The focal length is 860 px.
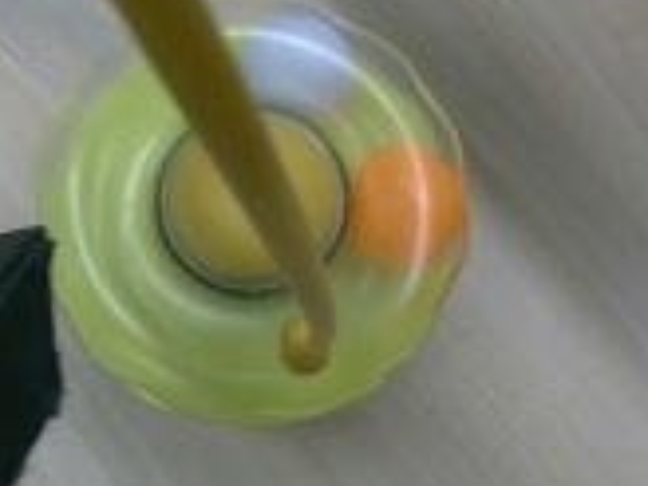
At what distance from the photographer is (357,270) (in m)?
0.17

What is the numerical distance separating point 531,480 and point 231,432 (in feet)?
0.24

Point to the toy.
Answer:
(250,215)

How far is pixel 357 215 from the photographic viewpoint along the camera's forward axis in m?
0.17

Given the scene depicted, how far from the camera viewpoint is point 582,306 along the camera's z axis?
0.729 ft

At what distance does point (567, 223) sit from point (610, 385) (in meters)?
0.04

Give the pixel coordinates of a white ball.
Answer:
(302, 57)

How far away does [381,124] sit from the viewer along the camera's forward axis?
0.17 metres

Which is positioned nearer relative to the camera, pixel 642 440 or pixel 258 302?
pixel 258 302

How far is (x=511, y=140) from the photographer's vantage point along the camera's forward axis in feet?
0.74

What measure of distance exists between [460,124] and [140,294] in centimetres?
10.2

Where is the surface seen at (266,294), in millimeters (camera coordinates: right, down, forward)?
(-11, 10, 167)

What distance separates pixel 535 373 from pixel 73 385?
115 millimetres

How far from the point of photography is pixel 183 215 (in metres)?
0.17

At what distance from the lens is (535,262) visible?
223 millimetres

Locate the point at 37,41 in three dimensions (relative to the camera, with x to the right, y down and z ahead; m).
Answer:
(-0.076, -0.053, 0.222)

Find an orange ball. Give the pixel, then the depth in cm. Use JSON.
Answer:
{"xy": [405, 207], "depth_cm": 16.9}

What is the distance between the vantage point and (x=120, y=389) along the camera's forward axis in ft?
0.69

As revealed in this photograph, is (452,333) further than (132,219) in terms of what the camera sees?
Yes
